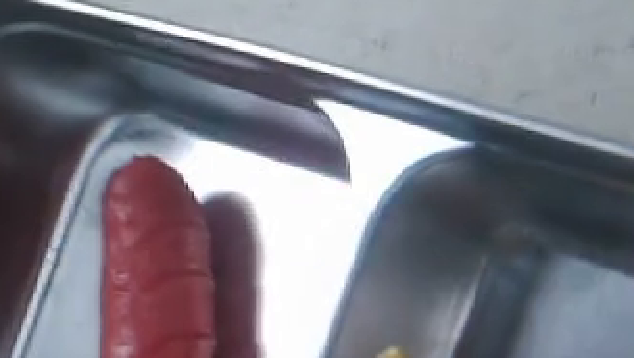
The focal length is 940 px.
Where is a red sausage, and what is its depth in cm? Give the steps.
Pixel: (158, 333)
Edges: (102, 346), (211, 354)
Apparent span = √((211 − 102)² + (354 − 346)²) = 109 px
Physical span ≈ 2.6 cm
Depth = focal length × physical span ÷ apparent span = 940 × 2.6 ÷ 109 = 22.4 cm
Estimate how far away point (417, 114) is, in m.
0.178
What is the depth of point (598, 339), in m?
0.214
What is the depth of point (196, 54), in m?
0.198
